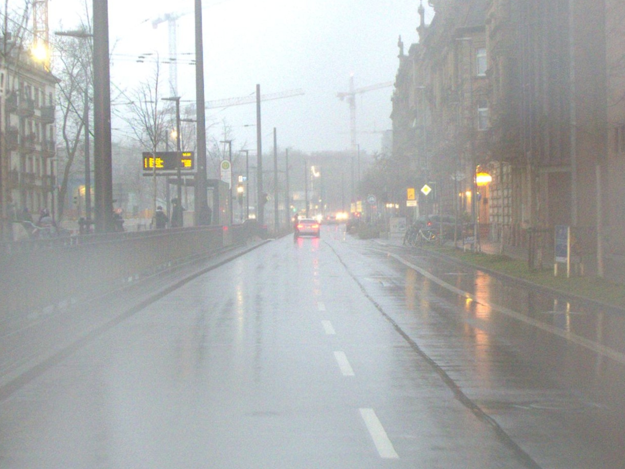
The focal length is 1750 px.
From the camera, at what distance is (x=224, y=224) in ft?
201

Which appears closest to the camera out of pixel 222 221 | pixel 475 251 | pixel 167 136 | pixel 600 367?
pixel 600 367

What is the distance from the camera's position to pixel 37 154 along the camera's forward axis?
19.7 metres

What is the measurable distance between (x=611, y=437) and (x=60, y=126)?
10.8 m

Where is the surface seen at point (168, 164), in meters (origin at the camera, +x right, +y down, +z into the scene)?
(-3.91, -1.88, 47.40)

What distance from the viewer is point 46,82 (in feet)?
64.6

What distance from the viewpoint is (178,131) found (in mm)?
47628

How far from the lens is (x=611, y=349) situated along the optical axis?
86.7 feet

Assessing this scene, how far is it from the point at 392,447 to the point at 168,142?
3567 centimetres

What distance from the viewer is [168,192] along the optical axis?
155 feet

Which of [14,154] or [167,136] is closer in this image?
[14,154]

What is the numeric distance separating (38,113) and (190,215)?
114ft

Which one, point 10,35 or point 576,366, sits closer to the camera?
point 10,35

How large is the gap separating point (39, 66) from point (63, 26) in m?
0.54

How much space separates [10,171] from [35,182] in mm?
299

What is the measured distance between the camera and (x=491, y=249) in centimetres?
6739

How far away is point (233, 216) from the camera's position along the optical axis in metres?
66.7

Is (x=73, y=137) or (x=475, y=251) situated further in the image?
(x=475, y=251)

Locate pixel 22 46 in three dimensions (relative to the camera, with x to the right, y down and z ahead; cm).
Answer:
(-327, -211, 1965)

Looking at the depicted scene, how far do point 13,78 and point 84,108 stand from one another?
87cm

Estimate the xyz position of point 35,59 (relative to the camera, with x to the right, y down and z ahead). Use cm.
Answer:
(-312, -196, 1962)

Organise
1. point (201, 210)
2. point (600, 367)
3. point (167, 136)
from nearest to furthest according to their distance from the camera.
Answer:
point (600, 367) → point (167, 136) → point (201, 210)

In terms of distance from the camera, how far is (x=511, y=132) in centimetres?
5778
